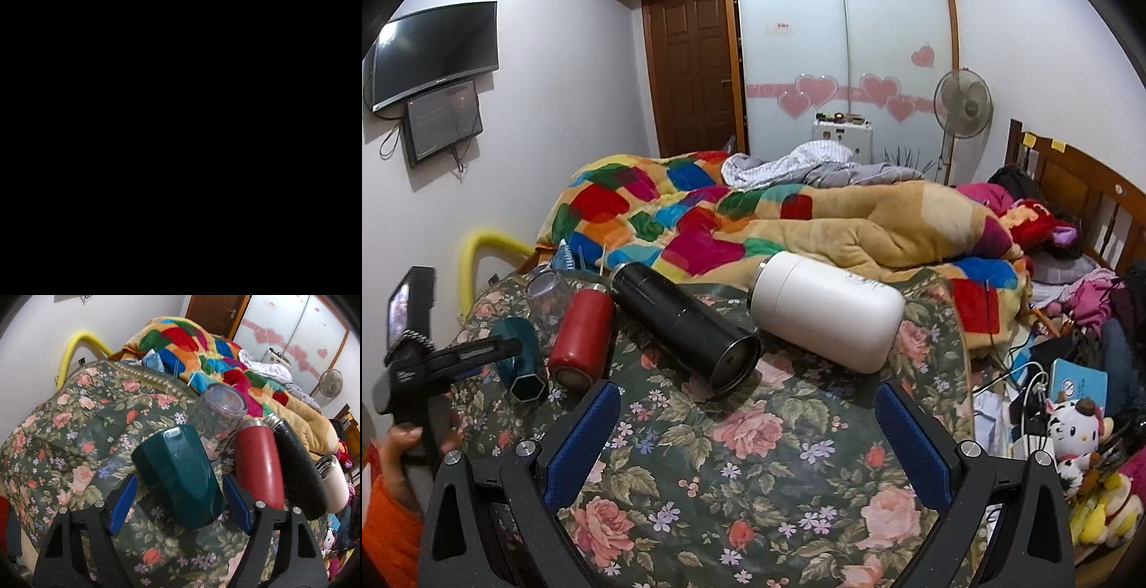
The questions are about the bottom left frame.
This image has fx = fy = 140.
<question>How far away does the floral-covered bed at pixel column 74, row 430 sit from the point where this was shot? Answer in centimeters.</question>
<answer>Somewhere near 18.8 centimeters.</answer>
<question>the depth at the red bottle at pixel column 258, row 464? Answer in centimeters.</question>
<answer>13.2 centimeters or so.</answer>
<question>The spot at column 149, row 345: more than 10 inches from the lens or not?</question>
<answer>Yes.</answer>
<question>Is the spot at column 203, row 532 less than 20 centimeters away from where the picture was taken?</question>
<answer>Yes.</answer>
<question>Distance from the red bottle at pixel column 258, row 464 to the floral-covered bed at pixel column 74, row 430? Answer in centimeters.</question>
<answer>Just about 27.8 centimeters.</answer>
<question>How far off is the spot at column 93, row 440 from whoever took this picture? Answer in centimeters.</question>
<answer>I'd say 18.9 centimeters.</answer>
